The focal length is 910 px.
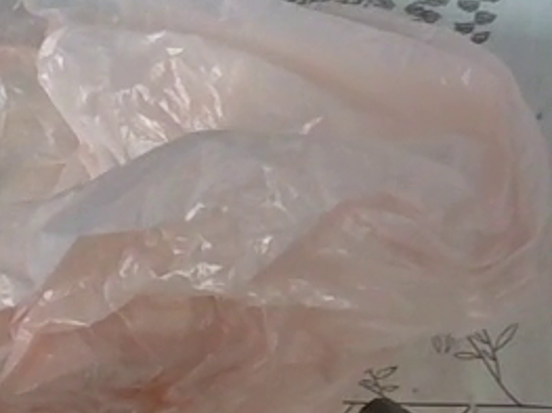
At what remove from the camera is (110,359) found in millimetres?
155

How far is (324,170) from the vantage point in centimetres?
14.4

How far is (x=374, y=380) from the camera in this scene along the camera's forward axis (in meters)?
0.239

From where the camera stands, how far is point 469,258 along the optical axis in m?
0.155

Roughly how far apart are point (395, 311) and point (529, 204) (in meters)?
0.029

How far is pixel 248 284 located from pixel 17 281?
3.8 centimetres

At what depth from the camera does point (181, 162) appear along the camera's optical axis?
14.6 centimetres

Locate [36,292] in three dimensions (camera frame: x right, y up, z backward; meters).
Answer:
(-0.040, -0.014, -0.147)

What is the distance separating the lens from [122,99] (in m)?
0.197

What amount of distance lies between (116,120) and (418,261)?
0.260 ft

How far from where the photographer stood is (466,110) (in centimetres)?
16.4

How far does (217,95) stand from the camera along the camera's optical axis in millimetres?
185

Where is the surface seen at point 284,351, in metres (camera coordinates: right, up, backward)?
(0.001, -0.026, -0.160)

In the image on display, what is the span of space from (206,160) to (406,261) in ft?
0.119

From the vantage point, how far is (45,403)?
155mm

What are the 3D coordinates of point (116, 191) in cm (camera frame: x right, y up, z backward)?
(-2.6, 0.2, -14.6)
